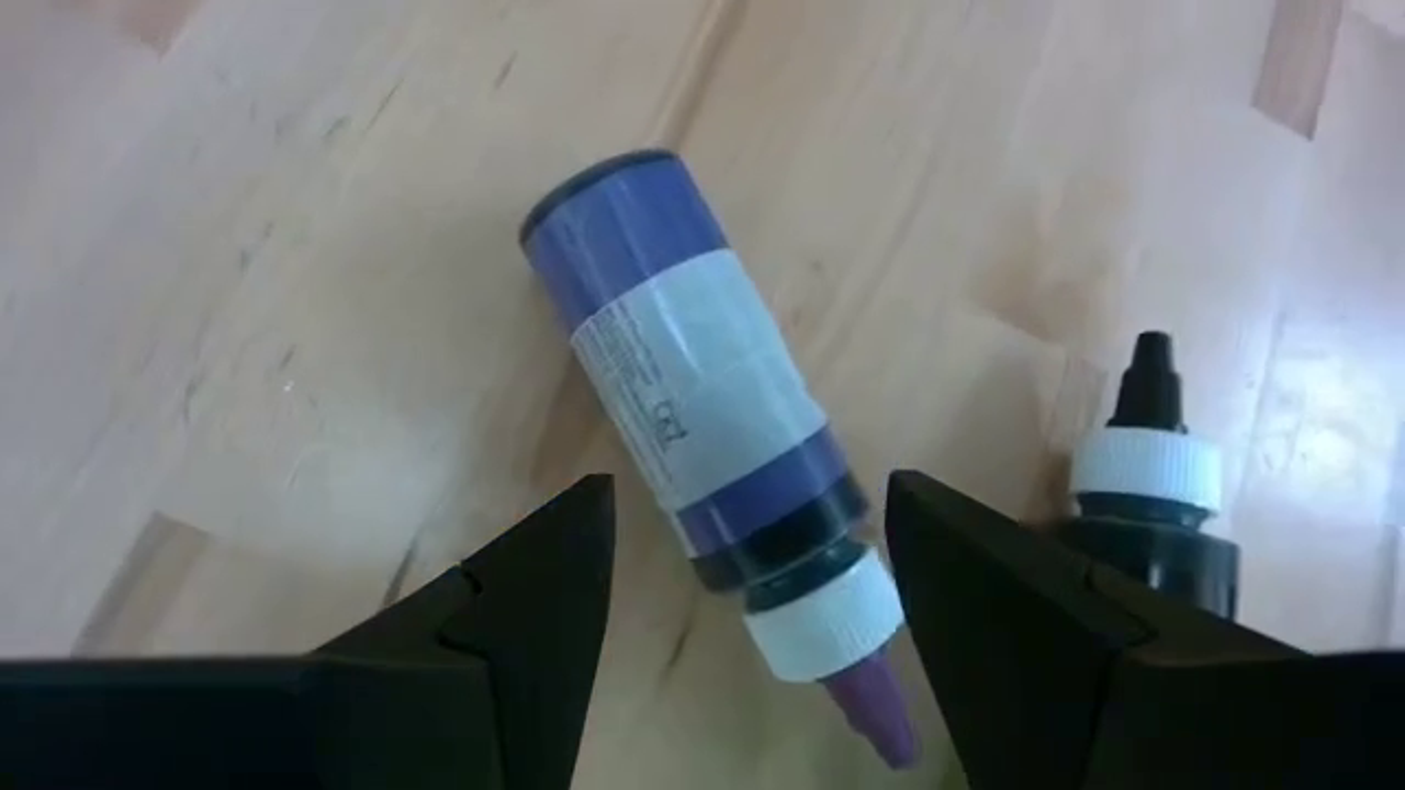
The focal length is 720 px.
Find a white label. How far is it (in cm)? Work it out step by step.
Pixel: (681, 347)
Opposite edges: (645, 284), (747, 470)
Apparent span = √((747 − 645)² + (470 − 284)²) = 212 px
Physical span ≈ 3.6 cm
Depth = focal length × physical span ÷ apparent span = 720 × 3.6 ÷ 212 = 12.2 cm
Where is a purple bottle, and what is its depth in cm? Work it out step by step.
Pixel: (718, 418)
Opposite edges: (665, 511), (827, 423)
Apparent span = √((827 − 665)² + (511 − 423)²) = 184 px
Physical span ≈ 3.2 cm
Depth = focal length × physical span ÷ apparent span = 720 × 3.2 ÷ 184 = 12.5 cm
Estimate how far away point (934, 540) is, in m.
0.088
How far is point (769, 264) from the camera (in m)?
0.162
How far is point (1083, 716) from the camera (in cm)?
6.2
